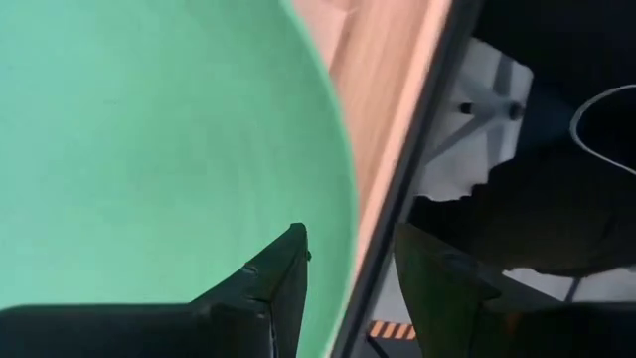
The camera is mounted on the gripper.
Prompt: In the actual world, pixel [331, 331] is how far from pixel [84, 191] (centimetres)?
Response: 13.8

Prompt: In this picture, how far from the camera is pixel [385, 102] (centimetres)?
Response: 16.3

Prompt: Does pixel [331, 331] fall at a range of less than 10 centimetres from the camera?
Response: nope

